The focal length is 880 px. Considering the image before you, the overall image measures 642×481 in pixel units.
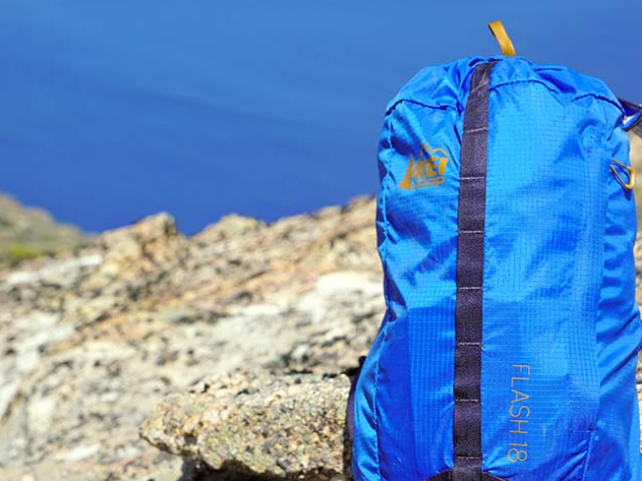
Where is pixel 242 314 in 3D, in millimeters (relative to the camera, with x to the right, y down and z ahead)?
(-532, 502, 5910)

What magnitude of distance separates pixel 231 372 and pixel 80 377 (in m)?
2.19

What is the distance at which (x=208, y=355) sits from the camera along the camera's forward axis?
18.3ft

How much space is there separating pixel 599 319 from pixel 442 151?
0.65 m

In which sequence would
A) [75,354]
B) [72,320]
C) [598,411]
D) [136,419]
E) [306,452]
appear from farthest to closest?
[72,320]
[75,354]
[136,419]
[306,452]
[598,411]

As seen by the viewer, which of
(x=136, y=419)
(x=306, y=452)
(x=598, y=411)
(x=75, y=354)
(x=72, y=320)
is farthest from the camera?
(x=72, y=320)

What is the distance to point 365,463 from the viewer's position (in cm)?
255

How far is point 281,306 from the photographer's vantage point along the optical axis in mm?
5816

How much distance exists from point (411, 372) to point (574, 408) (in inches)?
17.2

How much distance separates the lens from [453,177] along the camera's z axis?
2514 millimetres

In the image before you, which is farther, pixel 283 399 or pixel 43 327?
pixel 43 327

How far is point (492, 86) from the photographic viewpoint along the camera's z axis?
2606 mm

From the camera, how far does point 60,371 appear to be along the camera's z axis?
5867 mm

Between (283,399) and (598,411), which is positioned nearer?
(598,411)

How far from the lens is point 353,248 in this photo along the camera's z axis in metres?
6.38

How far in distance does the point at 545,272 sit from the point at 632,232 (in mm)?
383

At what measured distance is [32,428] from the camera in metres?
5.41

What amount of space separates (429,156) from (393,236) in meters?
0.27

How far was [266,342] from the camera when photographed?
544 cm

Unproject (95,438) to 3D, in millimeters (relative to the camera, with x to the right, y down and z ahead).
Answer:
(-1286, 1129, 4942)

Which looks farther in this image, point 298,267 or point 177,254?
point 177,254

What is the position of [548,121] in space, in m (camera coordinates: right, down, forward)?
(0.64, -0.34, 2.51)

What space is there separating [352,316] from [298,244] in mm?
1957
